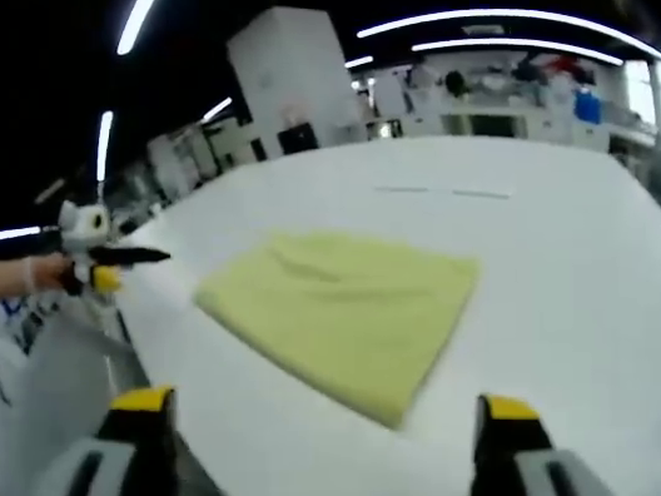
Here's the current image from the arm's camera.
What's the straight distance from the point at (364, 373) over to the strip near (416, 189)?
That's roughly 429 millimetres.
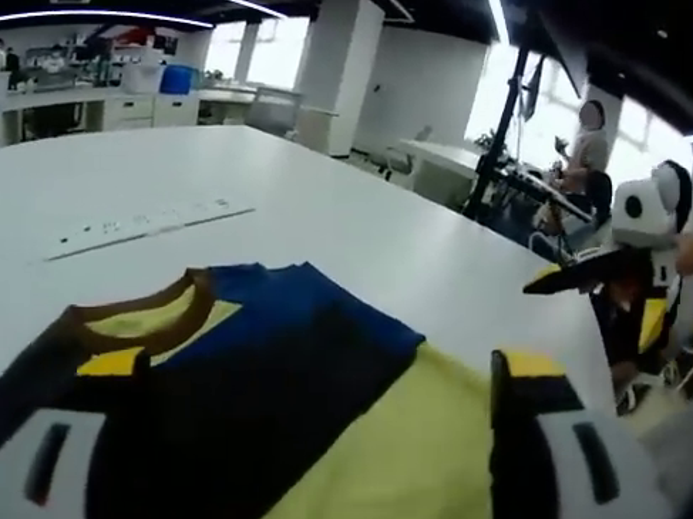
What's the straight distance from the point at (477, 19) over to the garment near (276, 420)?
That's roughly 4937 millimetres.
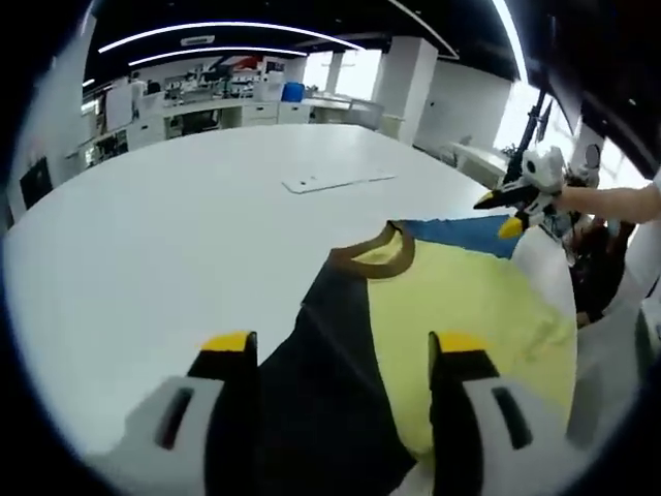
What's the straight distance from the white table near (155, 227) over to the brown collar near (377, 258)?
That's roughly 314 millimetres.
